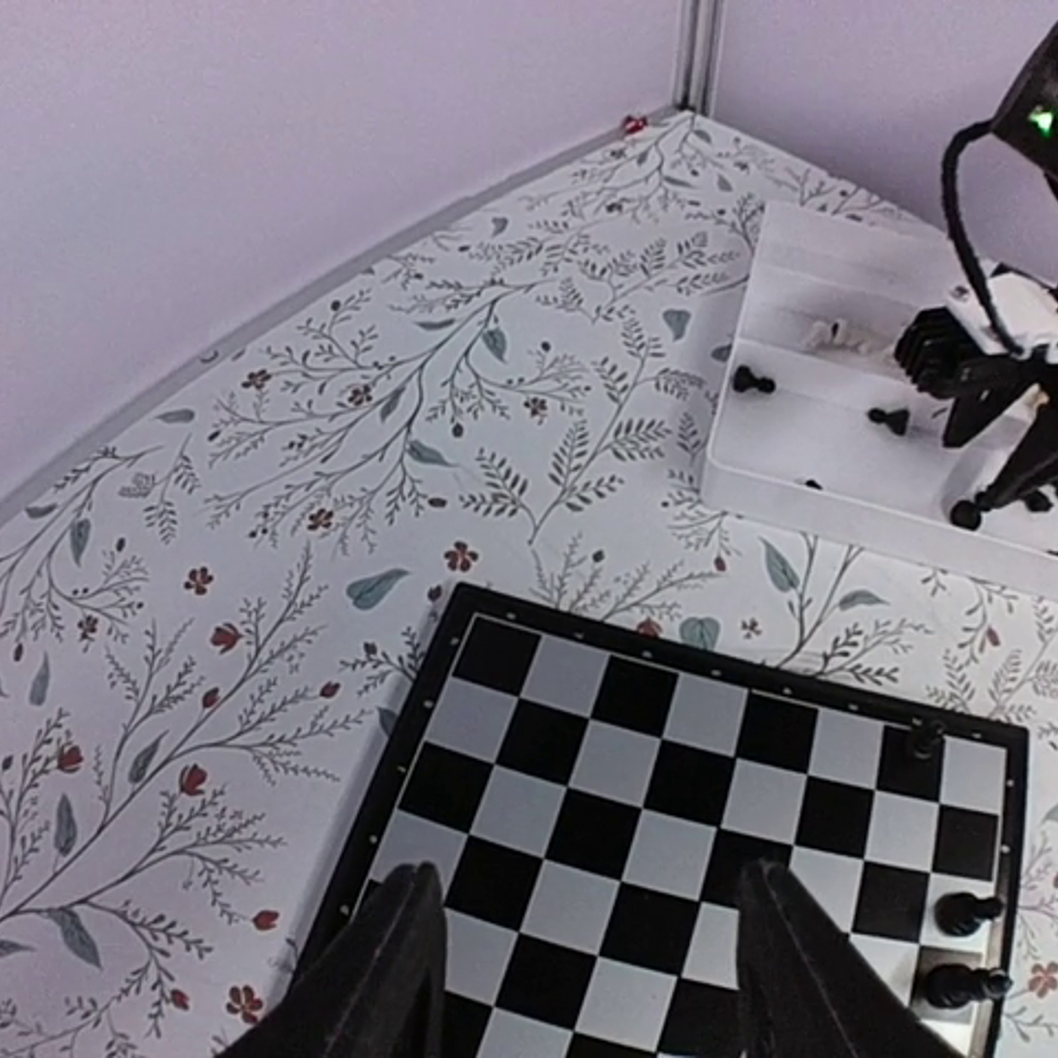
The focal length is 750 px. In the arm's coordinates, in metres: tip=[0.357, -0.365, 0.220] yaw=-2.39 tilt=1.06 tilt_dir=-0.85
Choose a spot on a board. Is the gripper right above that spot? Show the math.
Board: pixel (662, 818)
Where the gripper would land: (570, 953)
Offset right in the image ≈ 0.036 m
Offset up in the image ≈ 0.055 m
Image right, in the arm's axes = (cos(yaw), sin(yaw)) = (cos(-2.39), sin(-2.39)) = (-0.731, -0.683)
Image up, in the arm's axes = (-sin(yaw), cos(yaw)) = (0.683, -0.731)
Move = offset right × image right + offset up × image up = 0.036 × (-0.731, -0.683) + 0.055 × (0.683, -0.731) = (0.011, -0.065) m
Goal = tip + move = (0.357, -0.365) + (0.011, -0.065) = (0.368, -0.430) m
Length of the move = √(0.011² + (-0.065)²) = 0.066 m
Lined up (within 0.02 m)? 0.066 ≥ 0.02, so no
